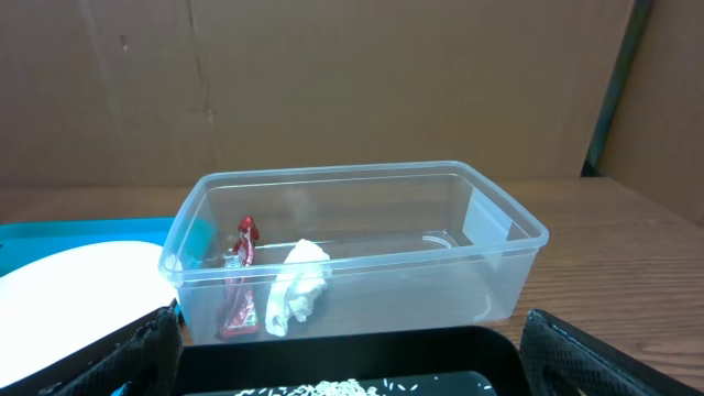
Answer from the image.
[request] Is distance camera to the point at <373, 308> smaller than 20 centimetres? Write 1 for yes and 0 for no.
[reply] 0
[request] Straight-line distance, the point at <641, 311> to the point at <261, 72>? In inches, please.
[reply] Estimated: 22.4 inches.
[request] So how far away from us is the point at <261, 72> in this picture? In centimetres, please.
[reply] I'd say 55.4 centimetres.
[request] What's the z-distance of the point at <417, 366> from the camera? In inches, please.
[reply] About 11.2 inches.
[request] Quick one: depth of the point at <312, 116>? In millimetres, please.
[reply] The camera is 592 millimetres from the point at <312, 116>.
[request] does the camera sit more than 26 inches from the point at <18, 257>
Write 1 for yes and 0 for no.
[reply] 0
